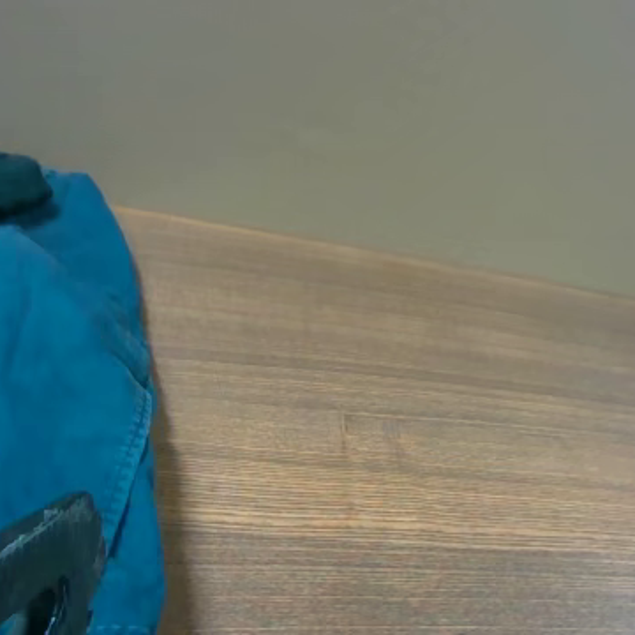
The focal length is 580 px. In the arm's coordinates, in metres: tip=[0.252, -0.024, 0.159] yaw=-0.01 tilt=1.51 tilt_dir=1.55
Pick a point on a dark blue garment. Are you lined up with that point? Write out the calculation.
Dark blue garment: at (66, 353)
Going straight down, the gripper lands: below the image
Gap right in the image ≈ -0.134 m
Gap up in the image ≈ 0.171 m
Image right, in the arm's axes = (cos(yaw), sin(yaw)) = (cos(-0.01), sin(-0.01)) = (1.000, -0.010)
Image up, in the arm's axes = (-sin(yaw), cos(yaw)) = (0.010, 1.000)
Move = gap right · image right + gap up · image up = -0.134 · (1.000, -0.010) + 0.171 · (0.010, 1.000) = (-0.132, 0.172) m
New position = tip + move = (0.252, -0.024) + (-0.132, 0.172) = (0.120, 0.148) m
Distance to move = √((-0.132)² + 0.172²) = 0.217 m
Lined up (within 0.02 m)? 0.217 ≥ 0.02, so no
